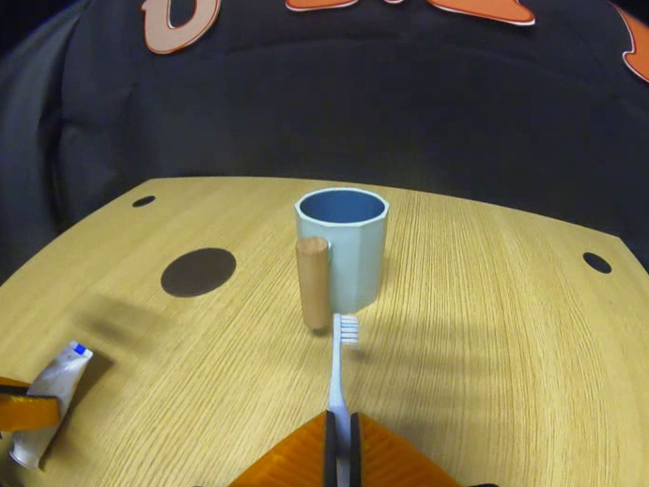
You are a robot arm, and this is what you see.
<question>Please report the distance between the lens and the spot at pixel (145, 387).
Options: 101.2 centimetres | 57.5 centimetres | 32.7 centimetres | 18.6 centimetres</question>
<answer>18.6 centimetres</answer>
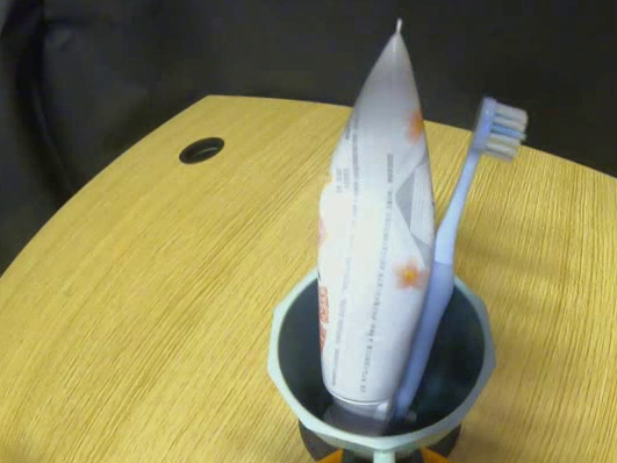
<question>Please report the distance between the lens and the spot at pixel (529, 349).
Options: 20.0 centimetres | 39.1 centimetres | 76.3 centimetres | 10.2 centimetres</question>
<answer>20.0 centimetres</answer>
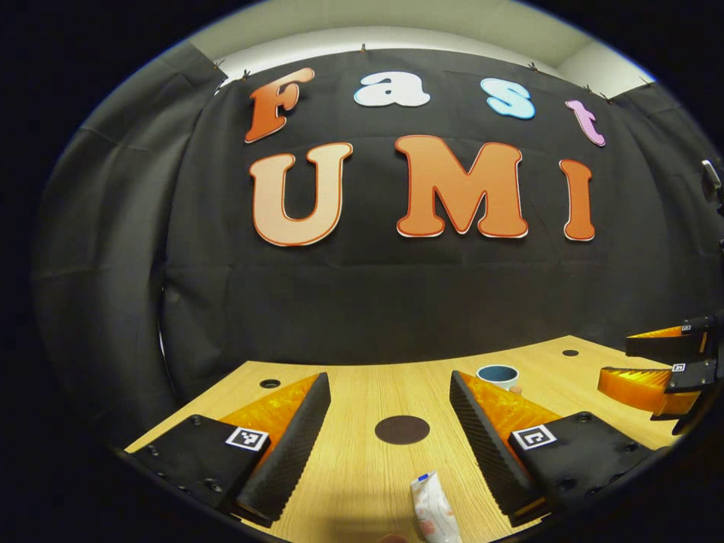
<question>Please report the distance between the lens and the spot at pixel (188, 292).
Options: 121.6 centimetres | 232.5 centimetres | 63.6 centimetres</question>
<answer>63.6 centimetres</answer>
